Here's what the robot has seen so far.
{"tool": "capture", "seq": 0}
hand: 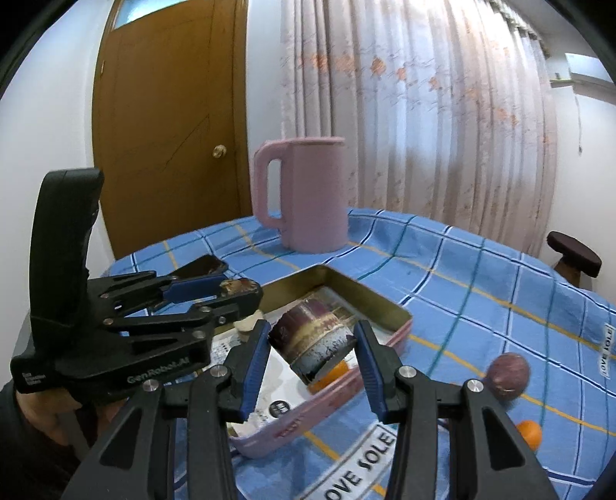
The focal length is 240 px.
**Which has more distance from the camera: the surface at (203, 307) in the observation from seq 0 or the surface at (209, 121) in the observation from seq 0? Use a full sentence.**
Of the surface at (209, 121) in the observation from seq 0 and the surface at (203, 307) in the observation from seq 0, the one sitting further away is the surface at (209, 121) in the observation from seq 0.

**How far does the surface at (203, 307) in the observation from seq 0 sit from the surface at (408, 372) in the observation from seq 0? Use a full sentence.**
Measured point to point, the surface at (408, 372) in the observation from seq 0 and the surface at (203, 307) in the observation from seq 0 are 11.7 cm apart.

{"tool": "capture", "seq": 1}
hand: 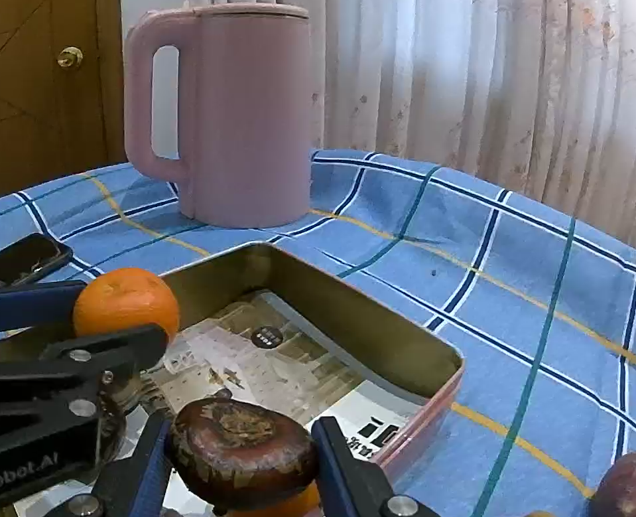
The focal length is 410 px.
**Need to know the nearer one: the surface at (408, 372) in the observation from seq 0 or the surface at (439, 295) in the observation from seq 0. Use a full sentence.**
Between the surface at (408, 372) in the observation from seq 0 and the surface at (439, 295) in the observation from seq 0, the one that comes first in depth is the surface at (408, 372) in the observation from seq 0.

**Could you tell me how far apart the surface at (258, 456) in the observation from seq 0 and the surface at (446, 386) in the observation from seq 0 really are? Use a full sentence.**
The 3D distance between the surface at (258, 456) in the observation from seq 0 and the surface at (446, 386) in the observation from seq 0 comes to 15.0 cm.

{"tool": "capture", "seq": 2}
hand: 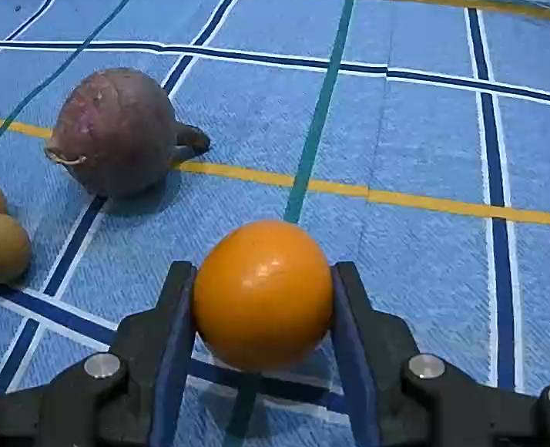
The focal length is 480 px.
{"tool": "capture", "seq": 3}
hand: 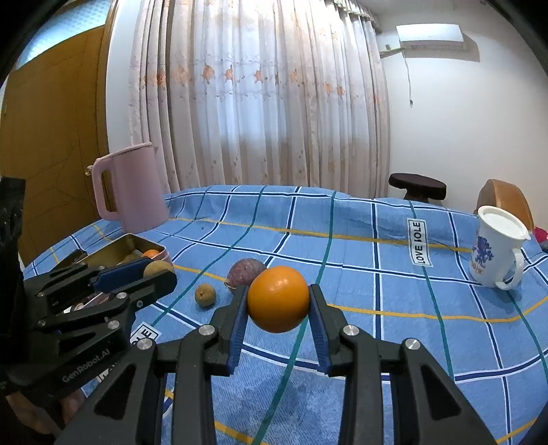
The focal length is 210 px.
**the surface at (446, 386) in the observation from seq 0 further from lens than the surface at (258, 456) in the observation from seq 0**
no

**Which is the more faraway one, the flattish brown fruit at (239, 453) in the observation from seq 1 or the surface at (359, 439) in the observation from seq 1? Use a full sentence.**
As for the flattish brown fruit at (239, 453) in the observation from seq 1 and the surface at (359, 439) in the observation from seq 1, the farther away is the surface at (359, 439) in the observation from seq 1.

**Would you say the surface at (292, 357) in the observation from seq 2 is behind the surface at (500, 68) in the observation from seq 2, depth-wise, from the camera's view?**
no

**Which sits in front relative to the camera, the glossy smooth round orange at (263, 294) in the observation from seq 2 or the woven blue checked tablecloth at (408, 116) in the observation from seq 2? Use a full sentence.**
The nearer to the camera, of the glossy smooth round orange at (263, 294) in the observation from seq 2 and the woven blue checked tablecloth at (408, 116) in the observation from seq 2, is the glossy smooth round orange.

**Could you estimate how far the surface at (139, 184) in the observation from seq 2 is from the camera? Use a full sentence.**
Seen from the camera, the surface at (139, 184) in the observation from seq 2 lies at a depth of 17.0 cm.

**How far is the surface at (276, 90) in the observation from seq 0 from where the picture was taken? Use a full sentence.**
The distance from the camera to the surface at (276, 90) in the observation from seq 0 is 77.5 cm.

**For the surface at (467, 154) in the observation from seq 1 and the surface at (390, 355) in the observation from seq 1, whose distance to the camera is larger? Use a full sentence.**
When the surface at (467, 154) in the observation from seq 1 and the surface at (390, 355) in the observation from seq 1 are compared by camera distance, the farther is the surface at (467, 154) in the observation from seq 1.

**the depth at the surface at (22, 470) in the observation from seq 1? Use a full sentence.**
The camera sees the surface at (22, 470) in the observation from seq 1 at a depth of 6.0 cm.

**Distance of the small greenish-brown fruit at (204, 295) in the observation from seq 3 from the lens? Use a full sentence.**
The small greenish-brown fruit at (204, 295) in the observation from seq 3 has a depth from the camera of 22.2 cm.

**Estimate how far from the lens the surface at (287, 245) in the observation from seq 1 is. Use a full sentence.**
The range from the camera to the surface at (287, 245) in the observation from seq 1 is 34.7 cm.

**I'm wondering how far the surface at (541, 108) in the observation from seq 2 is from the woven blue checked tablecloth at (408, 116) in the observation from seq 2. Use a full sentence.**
Taking depth into account, the woven blue checked tablecloth at (408, 116) in the observation from seq 2 and the surface at (541, 108) in the observation from seq 2 are 7.0 cm apart.

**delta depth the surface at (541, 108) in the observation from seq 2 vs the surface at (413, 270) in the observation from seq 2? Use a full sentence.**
The front-to-back separation from the surface at (413, 270) in the observation from seq 2 back to the surface at (541, 108) in the observation from seq 2 is 4.4 cm.

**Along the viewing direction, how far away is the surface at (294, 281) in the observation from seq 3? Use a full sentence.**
The estimated depth of the surface at (294, 281) in the observation from seq 3 from the camera is 10.7 cm.

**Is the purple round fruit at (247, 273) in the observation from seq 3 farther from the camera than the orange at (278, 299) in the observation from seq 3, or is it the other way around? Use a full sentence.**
When the purple round fruit at (247, 273) in the observation from seq 3 and the orange at (278, 299) in the observation from seq 3 are compared by camera distance, the farther is the purple round fruit.

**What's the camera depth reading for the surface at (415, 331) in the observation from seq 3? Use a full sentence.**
The surface at (415, 331) in the observation from seq 3 sits 16.1 cm from the camera.

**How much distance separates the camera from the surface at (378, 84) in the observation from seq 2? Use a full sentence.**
In camera coordinates, the surface at (378, 84) in the observation from seq 2 has a depth of 21.4 cm.

